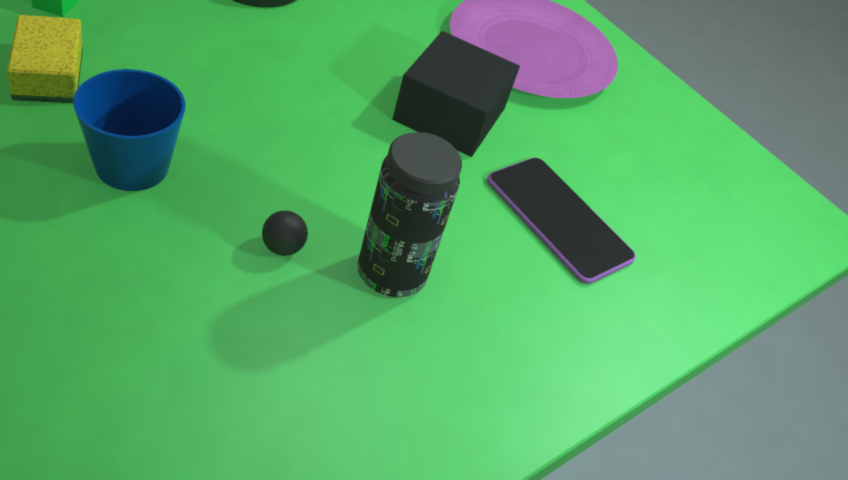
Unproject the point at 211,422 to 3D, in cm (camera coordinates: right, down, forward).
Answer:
(-15.8, 13.6, 66.0)

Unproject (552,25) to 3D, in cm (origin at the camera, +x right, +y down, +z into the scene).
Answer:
(16.3, -27.3, 112.8)

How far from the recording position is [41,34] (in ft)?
2.814

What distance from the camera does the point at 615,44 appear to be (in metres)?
1.143

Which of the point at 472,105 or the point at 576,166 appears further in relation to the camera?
the point at 576,166

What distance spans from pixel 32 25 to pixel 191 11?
7.26 inches

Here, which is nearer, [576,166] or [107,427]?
[107,427]

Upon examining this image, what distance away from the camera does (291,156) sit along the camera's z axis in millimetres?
872

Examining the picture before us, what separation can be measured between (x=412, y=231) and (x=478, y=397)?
147 millimetres

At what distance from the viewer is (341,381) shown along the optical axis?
70.9cm

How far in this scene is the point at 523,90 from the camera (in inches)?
39.51

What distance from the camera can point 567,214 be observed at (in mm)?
890

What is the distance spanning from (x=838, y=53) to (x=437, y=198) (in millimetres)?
2267

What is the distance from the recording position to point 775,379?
5.421 feet

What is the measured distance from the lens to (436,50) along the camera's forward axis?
93.9 cm

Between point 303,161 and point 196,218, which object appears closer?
point 196,218

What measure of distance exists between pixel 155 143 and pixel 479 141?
33.6cm
